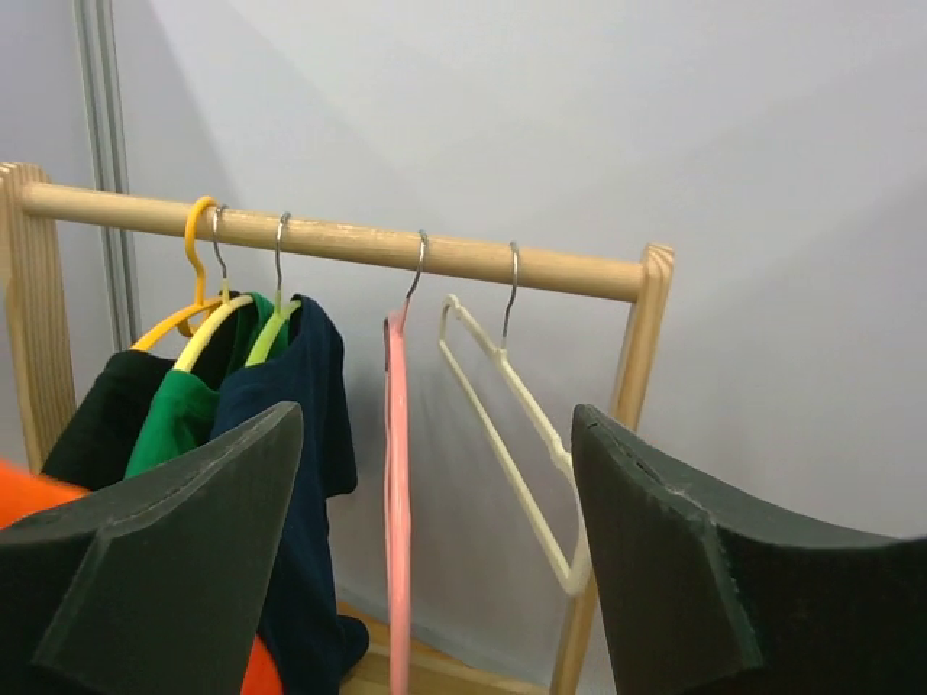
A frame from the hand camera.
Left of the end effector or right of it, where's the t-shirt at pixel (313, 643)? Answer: Left
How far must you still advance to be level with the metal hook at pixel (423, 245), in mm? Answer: 233 millimeters
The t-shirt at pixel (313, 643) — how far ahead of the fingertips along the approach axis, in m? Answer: 0.018 meters
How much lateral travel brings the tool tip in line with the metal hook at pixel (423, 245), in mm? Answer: Left by 19 millimeters
